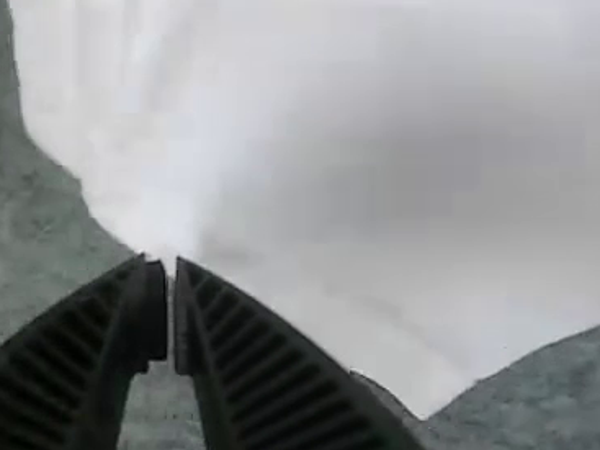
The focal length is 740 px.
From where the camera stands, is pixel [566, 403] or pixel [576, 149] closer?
Pixel [576, 149].
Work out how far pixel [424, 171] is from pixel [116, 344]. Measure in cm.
6.5 centimetres.
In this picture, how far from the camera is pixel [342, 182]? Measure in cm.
14.1 centimetres.
